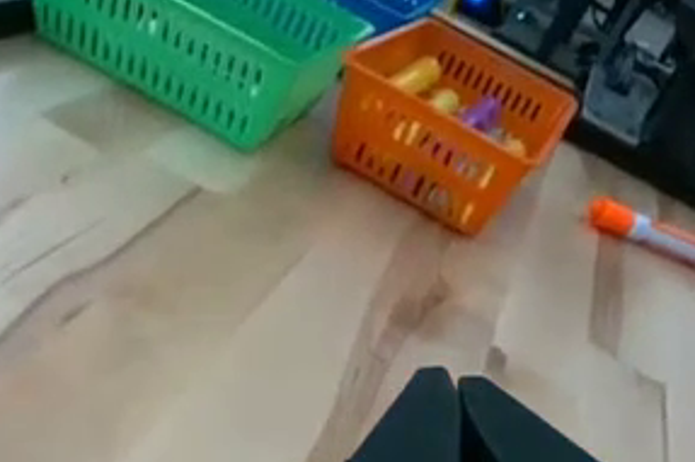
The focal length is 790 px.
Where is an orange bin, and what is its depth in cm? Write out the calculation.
Location: (403, 143)
Edges: (345, 65), (530, 171)
Span in the image = √((530 - 345)² + (171 - 65)²) = 213 px
Real span ≈ 10.2 cm
Depth = focal length · real span / span in the image = 790 · 10.2 / 213 = 37.8 cm
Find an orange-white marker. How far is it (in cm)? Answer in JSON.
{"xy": [613, 218], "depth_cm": 48.9}
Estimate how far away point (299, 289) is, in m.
0.315
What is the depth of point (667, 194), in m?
0.610
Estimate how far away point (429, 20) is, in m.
0.501
